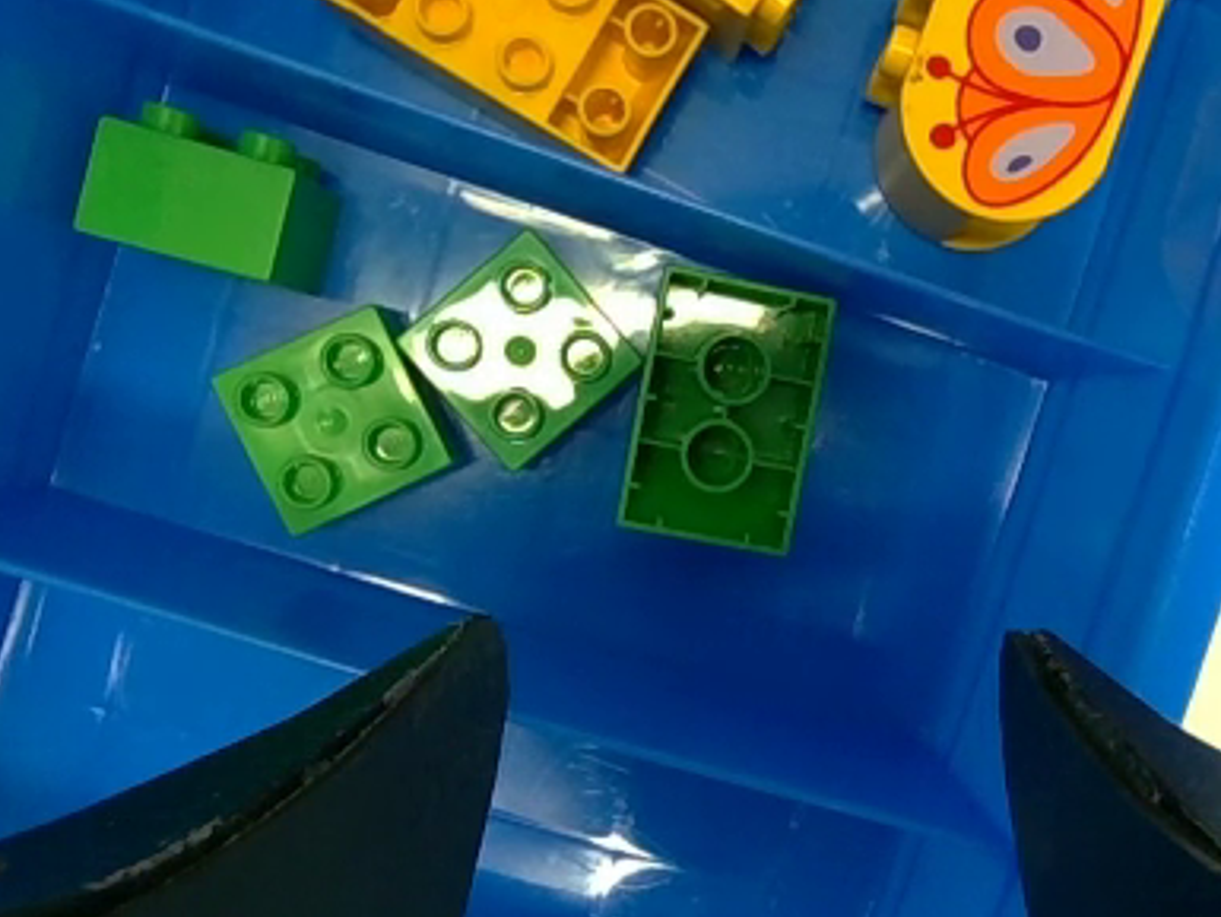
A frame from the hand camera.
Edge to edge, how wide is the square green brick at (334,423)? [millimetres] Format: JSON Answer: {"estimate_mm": 32}
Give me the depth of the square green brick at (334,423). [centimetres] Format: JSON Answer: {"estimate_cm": 21.8}
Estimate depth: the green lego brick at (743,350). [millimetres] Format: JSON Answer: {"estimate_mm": 229}
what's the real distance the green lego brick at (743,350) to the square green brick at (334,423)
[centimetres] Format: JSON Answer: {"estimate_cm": 7.4}
